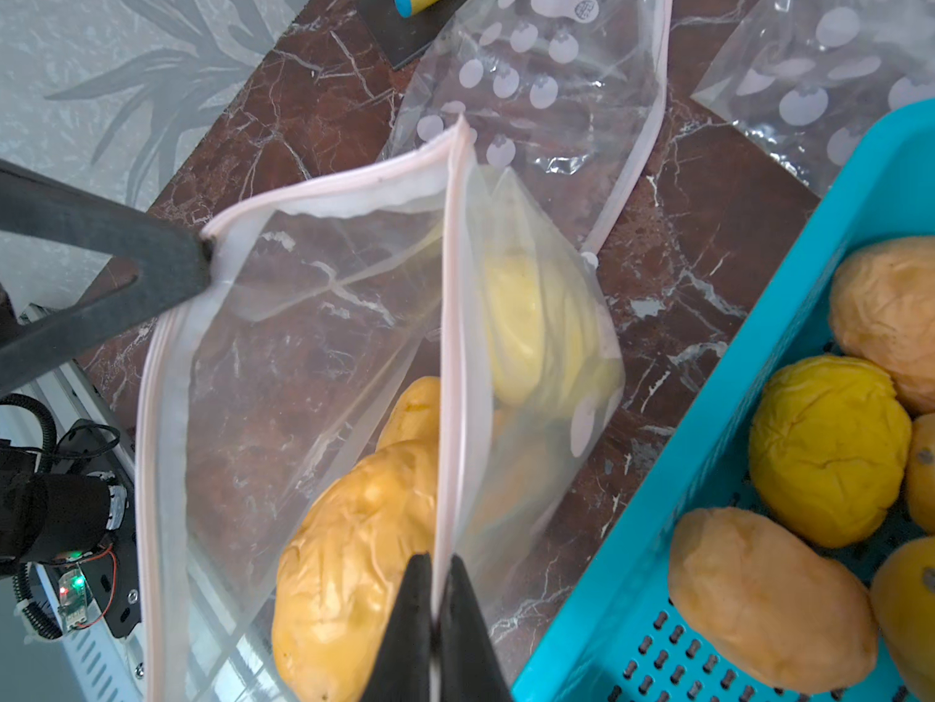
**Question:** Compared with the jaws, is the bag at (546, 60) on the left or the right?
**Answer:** right

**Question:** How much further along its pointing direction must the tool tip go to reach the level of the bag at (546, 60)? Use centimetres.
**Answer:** approx. 37 cm

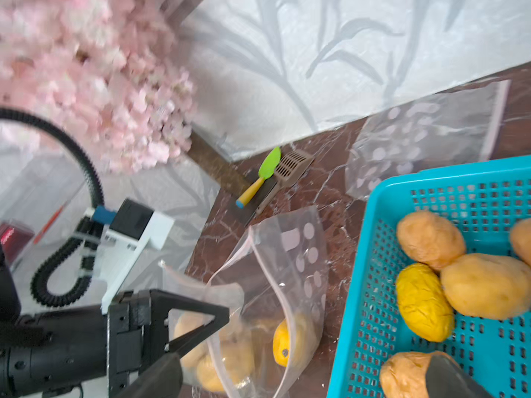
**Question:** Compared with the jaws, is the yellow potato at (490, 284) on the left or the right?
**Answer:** right

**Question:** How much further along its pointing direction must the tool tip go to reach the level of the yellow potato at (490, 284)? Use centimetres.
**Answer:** approx. 14 cm

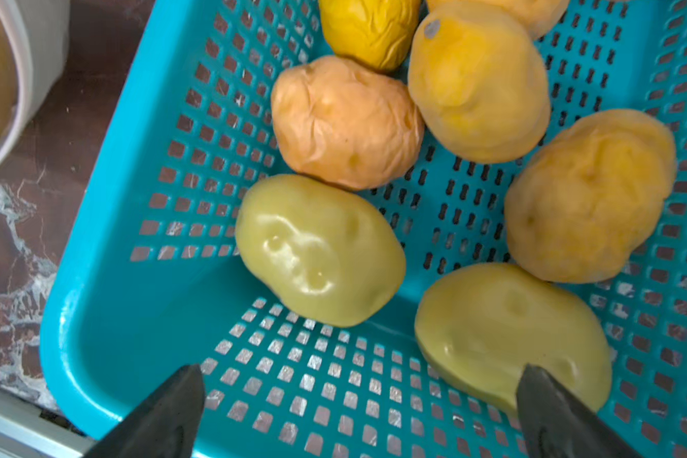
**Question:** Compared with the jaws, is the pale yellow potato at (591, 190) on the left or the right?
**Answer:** right

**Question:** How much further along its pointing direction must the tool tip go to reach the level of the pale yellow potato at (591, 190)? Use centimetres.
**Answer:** approx. 8 cm

